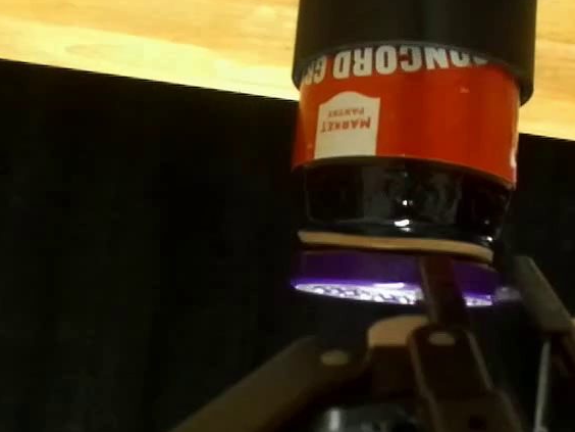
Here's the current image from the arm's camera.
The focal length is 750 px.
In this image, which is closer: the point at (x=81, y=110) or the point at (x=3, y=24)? the point at (x=3, y=24)
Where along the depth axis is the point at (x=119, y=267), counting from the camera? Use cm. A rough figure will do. 68 centimetres
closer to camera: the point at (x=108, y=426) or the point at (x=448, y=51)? the point at (x=448, y=51)
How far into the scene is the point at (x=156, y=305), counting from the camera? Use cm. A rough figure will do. 68 centimetres
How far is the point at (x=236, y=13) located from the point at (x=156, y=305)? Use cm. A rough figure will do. 37 centimetres
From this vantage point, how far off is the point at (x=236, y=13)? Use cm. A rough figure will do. 37 centimetres
